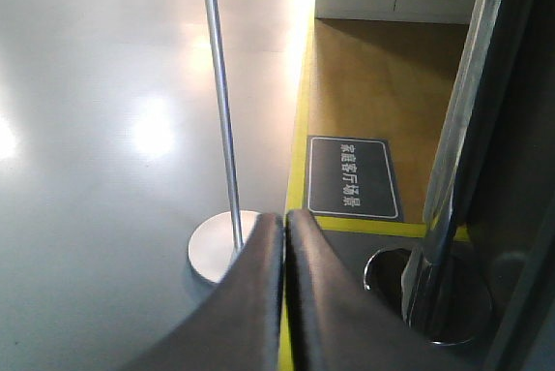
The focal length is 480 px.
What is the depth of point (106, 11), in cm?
293.5
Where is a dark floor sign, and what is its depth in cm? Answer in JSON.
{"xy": [350, 173], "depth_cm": 158.4}
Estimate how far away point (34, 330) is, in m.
1.09
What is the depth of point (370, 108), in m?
1.94
